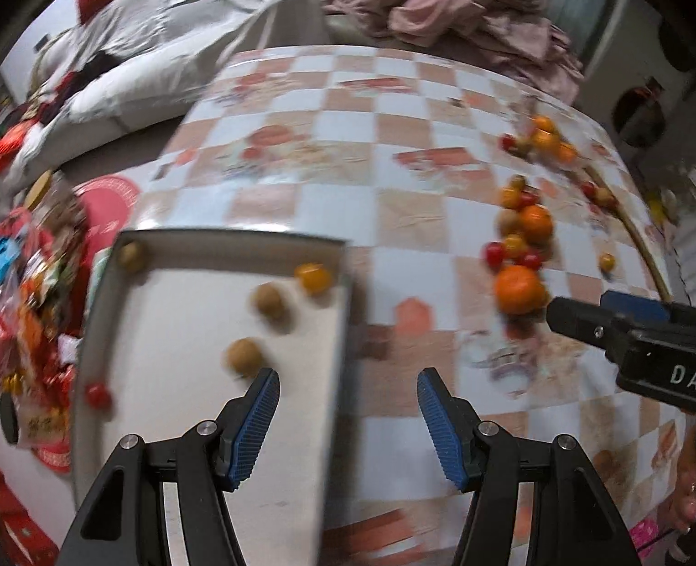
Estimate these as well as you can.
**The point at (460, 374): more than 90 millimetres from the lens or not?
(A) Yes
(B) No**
(A) Yes

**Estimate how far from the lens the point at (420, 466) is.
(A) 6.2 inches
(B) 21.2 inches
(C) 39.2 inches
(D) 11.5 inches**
(A) 6.2 inches

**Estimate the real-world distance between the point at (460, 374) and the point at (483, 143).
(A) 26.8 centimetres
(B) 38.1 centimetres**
(A) 26.8 centimetres

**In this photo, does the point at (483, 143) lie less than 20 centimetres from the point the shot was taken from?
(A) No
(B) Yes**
(A) No

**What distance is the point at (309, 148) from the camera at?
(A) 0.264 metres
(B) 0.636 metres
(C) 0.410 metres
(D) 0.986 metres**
(A) 0.264 metres

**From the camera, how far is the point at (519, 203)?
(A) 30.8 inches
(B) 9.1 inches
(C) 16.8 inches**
(B) 9.1 inches

